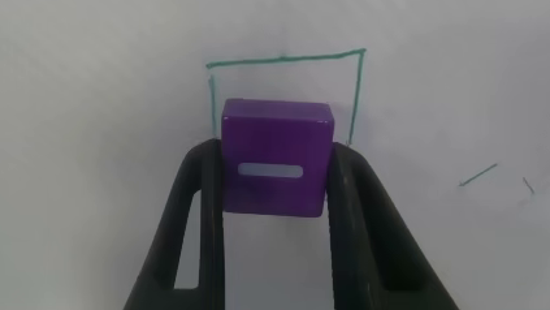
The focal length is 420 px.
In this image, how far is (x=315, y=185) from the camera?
0.12 meters

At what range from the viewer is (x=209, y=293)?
0.250 ft

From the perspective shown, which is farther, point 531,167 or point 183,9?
point 531,167

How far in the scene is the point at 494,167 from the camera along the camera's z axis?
0.15 metres

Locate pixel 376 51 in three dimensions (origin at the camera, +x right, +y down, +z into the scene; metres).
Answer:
(0.029, -0.030, 0.128)

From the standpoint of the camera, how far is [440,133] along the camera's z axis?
14.1 cm

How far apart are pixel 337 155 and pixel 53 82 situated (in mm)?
88

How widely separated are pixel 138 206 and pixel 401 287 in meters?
0.10

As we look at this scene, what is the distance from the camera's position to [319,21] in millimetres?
123

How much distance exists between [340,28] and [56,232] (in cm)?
12.1

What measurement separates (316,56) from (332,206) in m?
0.05

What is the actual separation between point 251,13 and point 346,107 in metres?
0.04

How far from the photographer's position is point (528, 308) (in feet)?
0.58

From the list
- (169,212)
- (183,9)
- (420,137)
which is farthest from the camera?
(420,137)

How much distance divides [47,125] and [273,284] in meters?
0.10

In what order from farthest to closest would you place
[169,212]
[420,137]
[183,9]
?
[420,137] → [183,9] → [169,212]

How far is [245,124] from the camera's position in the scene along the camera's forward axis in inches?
4.40

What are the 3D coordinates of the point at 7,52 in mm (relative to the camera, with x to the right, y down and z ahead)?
(-80, -31, 121)

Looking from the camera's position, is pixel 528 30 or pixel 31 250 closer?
pixel 528 30

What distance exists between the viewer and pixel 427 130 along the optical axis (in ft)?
0.46

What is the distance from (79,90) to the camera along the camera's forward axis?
0.416 feet

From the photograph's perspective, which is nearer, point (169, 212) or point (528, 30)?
point (169, 212)

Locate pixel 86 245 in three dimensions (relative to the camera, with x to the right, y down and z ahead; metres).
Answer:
(-0.071, 0.034, 0.152)
